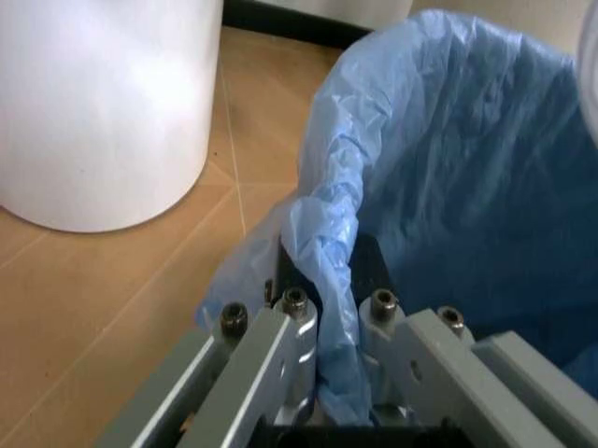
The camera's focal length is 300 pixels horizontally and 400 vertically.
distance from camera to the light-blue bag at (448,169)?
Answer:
The depth is 0.179 m.
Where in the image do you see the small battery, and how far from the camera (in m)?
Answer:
I can't see the small battery here.
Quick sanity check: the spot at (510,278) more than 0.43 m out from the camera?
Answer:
No.
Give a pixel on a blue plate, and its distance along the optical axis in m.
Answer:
No blue plate in view, so I can't say.
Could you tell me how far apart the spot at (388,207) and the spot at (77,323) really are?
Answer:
Just about 0.374 m.
